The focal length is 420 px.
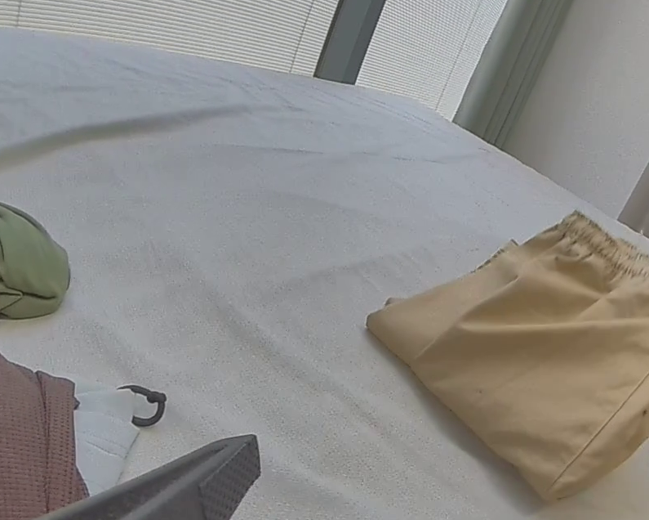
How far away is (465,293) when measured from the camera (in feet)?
1.151

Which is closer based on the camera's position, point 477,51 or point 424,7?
point 424,7

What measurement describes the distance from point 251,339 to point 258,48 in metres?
1.320

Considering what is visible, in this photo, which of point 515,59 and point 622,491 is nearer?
point 622,491

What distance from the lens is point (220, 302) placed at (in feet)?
1.126

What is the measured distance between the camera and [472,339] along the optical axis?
0.305 metres

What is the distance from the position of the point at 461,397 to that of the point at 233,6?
53.51 inches

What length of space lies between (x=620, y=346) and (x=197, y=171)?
0.481 meters

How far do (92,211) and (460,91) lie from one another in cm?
191.5

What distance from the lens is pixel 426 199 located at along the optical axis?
675 mm

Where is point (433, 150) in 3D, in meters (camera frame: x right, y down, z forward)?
(0.264, -0.276, 1.012)

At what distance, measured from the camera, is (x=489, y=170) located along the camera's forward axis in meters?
1.014

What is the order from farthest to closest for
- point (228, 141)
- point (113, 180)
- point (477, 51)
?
point (477, 51), point (228, 141), point (113, 180)

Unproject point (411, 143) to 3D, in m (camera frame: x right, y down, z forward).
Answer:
(0.203, -0.281, 0.982)

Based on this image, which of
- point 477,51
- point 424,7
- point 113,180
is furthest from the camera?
point 477,51

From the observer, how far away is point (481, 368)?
0.974 feet

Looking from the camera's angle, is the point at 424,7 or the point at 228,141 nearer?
the point at 228,141

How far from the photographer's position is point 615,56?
161.3 cm

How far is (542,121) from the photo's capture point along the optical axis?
1970 millimetres

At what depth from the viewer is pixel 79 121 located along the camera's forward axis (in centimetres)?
52.1

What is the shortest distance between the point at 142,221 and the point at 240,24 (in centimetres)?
114.6

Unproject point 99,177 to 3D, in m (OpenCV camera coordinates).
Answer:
(-0.240, -0.082, 0.435)

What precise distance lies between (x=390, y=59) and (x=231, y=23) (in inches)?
26.38
